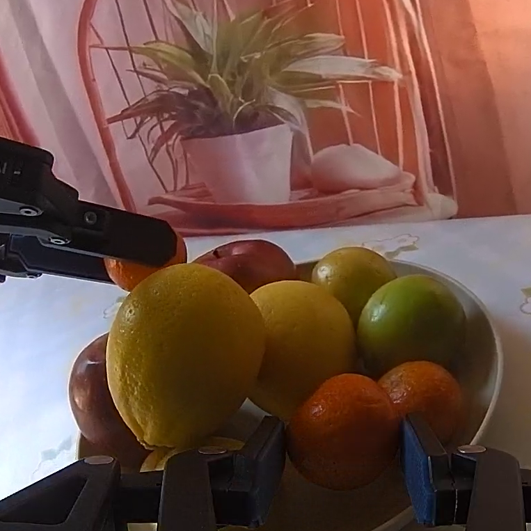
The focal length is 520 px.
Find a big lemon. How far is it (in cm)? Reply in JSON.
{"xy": [186, 341], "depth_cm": 15.9}
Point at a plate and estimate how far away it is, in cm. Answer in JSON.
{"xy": [314, 526], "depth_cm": 15.8}
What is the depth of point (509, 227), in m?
0.35
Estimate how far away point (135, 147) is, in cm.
58.6
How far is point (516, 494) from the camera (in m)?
0.08
